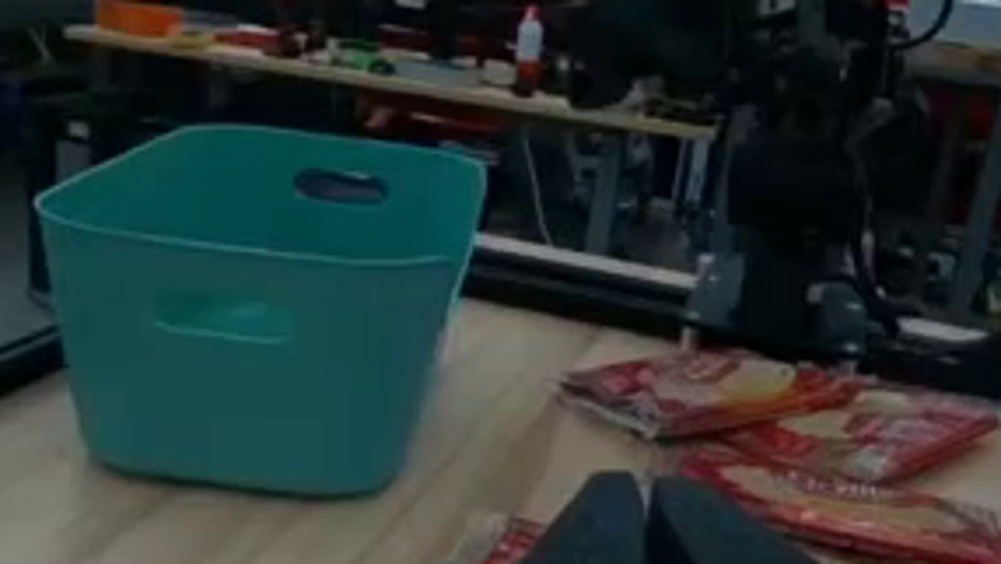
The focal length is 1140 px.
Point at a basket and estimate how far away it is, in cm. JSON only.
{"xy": [239, 362], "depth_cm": 48.8}
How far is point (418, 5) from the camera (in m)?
3.506
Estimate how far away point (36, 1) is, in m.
3.625
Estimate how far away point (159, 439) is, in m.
0.500
